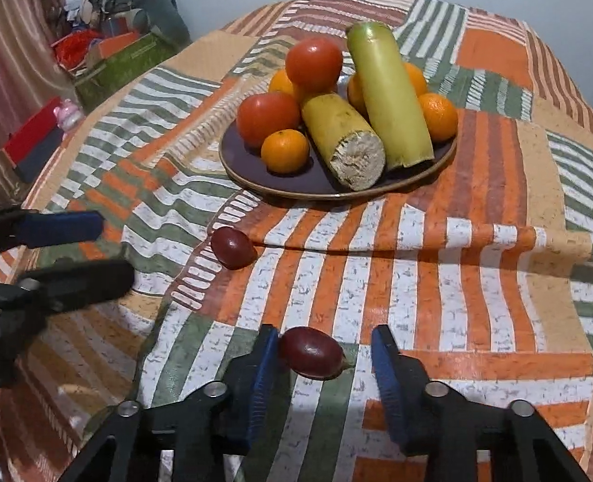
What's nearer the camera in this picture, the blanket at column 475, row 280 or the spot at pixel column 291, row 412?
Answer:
spot at pixel column 291, row 412
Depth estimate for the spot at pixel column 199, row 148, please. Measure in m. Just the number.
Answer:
0.251
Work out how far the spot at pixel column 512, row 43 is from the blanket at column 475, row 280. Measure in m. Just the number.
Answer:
0.484
